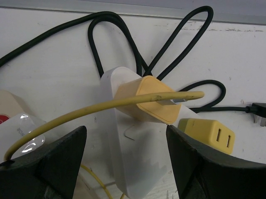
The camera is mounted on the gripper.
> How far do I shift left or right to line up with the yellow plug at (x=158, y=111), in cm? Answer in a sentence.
Taken left-right from the claw, the yellow plug at (x=158, y=111) is located 2.6 cm right.
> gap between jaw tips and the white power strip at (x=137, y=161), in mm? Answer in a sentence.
The distance separating the white power strip at (x=137, y=161) from the fingertips is 39 mm.
